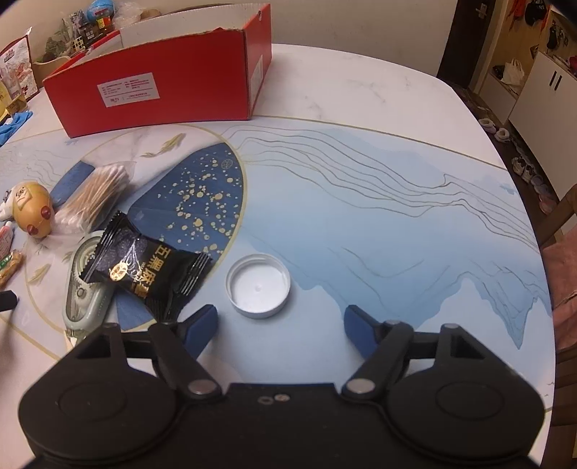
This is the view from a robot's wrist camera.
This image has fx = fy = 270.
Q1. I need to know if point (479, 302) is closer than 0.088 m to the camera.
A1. no

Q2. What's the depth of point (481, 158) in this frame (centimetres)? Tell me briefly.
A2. Point (481, 158) lies at roughly 26.2 cm from the camera.

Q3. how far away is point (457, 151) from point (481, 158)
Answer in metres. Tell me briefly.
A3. Between point (481, 158) and point (457, 151), the distance is 0.042 m.

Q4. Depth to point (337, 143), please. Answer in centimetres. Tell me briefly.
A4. The distance from the camera to point (337, 143) is 25.4 cm.

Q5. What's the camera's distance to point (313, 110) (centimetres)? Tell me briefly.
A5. From the viewpoint of this photo, point (313, 110) is 28.8 cm away.

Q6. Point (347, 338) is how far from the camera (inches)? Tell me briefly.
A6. The range from the camera to point (347, 338) is 6.2 in.

